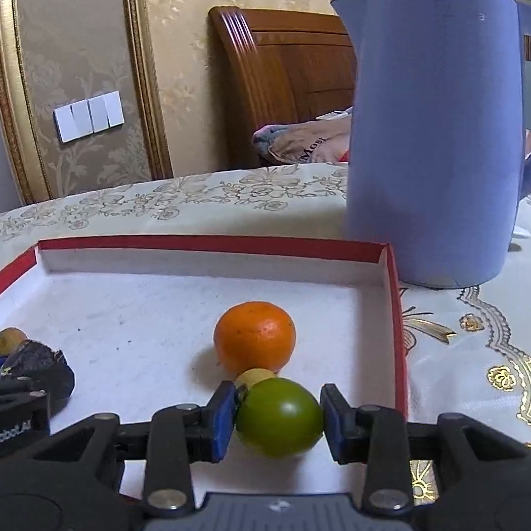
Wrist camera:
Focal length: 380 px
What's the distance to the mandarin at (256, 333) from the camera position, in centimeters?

Approx. 18.8 centimeters.

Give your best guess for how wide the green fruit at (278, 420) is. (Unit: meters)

Approx. 0.030 meters.

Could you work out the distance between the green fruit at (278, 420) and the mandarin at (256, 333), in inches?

Approx. 2.8 inches.

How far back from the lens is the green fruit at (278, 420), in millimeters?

Approx. 122 millimeters.

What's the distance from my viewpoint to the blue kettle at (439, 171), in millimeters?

Approx. 232 millimeters.

